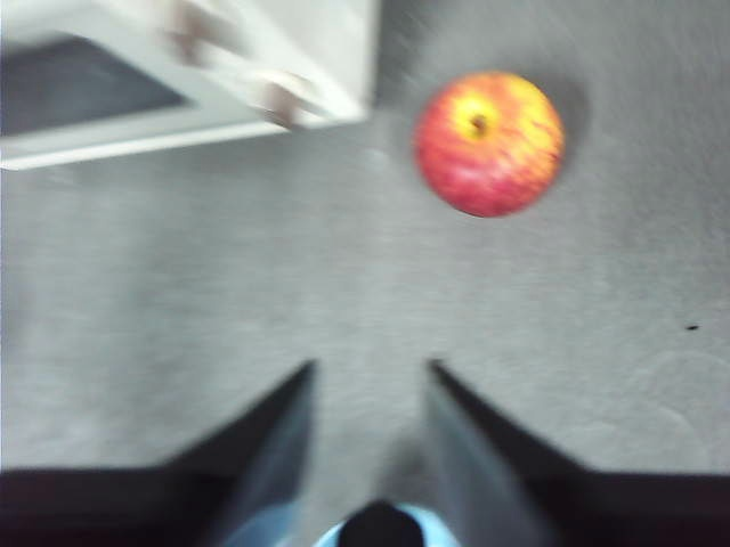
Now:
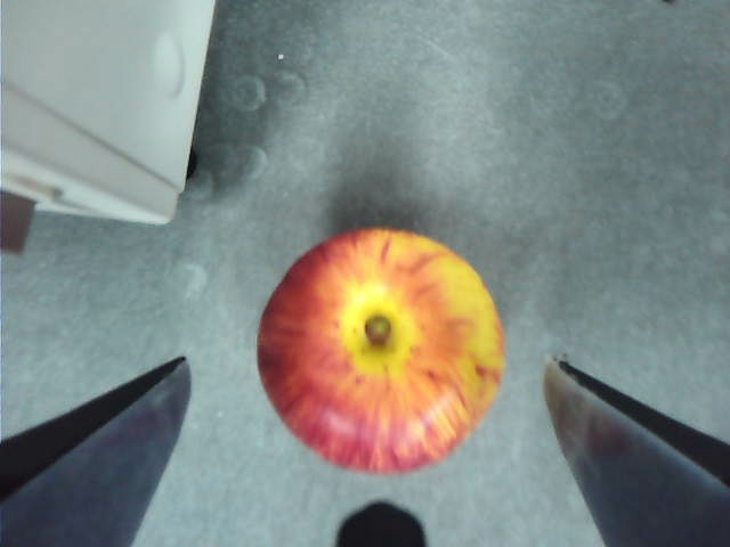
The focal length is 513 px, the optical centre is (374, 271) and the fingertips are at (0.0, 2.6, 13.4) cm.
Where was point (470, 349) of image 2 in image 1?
[527, 113]
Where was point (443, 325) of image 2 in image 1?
[511, 105]
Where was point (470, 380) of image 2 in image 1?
[529, 129]
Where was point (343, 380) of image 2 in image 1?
[460, 147]
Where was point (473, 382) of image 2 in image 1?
[532, 131]
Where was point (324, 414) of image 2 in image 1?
[451, 167]
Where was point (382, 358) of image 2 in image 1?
[482, 137]
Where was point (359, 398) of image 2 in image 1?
[469, 154]
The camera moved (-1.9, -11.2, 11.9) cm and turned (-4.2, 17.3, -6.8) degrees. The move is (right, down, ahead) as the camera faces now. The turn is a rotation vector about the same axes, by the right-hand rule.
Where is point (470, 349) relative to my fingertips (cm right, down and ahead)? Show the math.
Match in image 1: (527, 113)
Lens distortion: small
Corrected for the turn = (527, 113) rotated by (4.2, -17.3, 6.8) degrees = (389, 89)
Disparity in y = 89 - 349 = -260 px
Pixels from centre = 89 - 271 = -182 px
Depth = (focal length * move down - pixels from centre * move ahead) / disparity = (513 * (-11.2) - (-182) * 11.9) / (-260) = (-5745.6 - (-2165.8)) / (-260) = -3579.8 / (-260) = 13.8 cm
Right of the camera = (x - centre x) * depth / focal length = (470 - 374) * 13.8 / 513 = 2.6 cm
Down from the camera = (y - centre y) * depth / focal length = (349 - 271) * 13.8 / 513 = 2.1 cm
From the fingertips = (right, down, depth) - fingertips = (2.6, 2.1, 13.8) - (0.0, 2.6, 13.4) = (2.6, -0.5, 0.4) cm
Between the fingers? maybe
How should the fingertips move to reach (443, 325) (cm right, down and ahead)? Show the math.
Match in image 1: (511, 105)
Lens distortion: small
Corrected for the turn = (511, 105) rotated by (4.2, -17.3, 6.8) degrees = (375, 78)
Disparity in y = 78 - 325 = -247 px
Pixels from centre = 78 - 271 = -193 px
Depth = (focal length * move down - pixels from centre * move ahead) / disparity = (513 * (-11.2) - (-193) * 11.9) / (-247) = (-5745.6 - (-2296.7)) / (-247) = -3448.9 / (-247) = 14.0 cm
Right of the camera = (x - centre x) * depth / focal length = (443 - 374) * 14.0 / 513 = 1.9 cm
Down from the camera = (y - centre y) * depth / focal length = (325 - 271) * 14.0 / 513 = 1.5 cm
From the fingertips = (right, down, depth) - fingertips = (1.9, 1.5, 14.0) - (0.0, 2.6, 13.4) = (1.9, -1.1, 0.6) cm
Between the fingers? maybe
